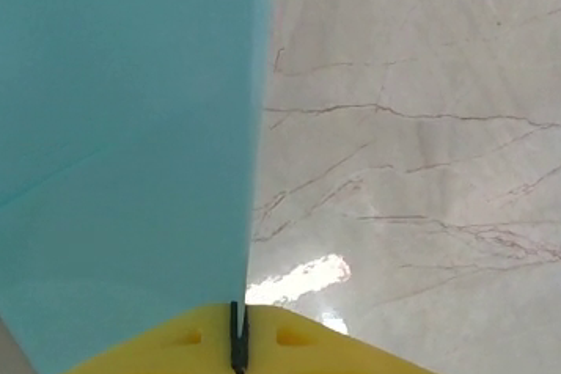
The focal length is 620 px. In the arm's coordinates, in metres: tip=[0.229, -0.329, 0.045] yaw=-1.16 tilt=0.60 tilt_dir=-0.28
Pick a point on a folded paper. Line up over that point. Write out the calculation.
Folded paper: pixel (58, 11)
Going straight down, the gripper lands at: (183, 291)
Gap right in the image ≈ -0.022 m
Gap up in the image ≈ 0.051 m
Image right, in the arm's axes = (cos(yaw), sin(yaw)) = (cos(-1.16), sin(-1.16)) = (0.399, -0.917)
Image up, in the arm's axes = (-sin(yaw), cos(yaw)) = (0.917, 0.399)
Move = gap right × image right + gap up × image up = -0.022 × (0.399, -0.917) + 0.051 × (0.917, 0.399) = (0.038, 0.041) m
Goal = tip + move = (0.229, -0.329) + (0.038, 0.041) = (0.267, -0.288) m
Length of the move = √(0.038² + 0.041²) = 0.056 m
Already lined up (within 0.02 m)? 0.056 ≥ 0.02, so no
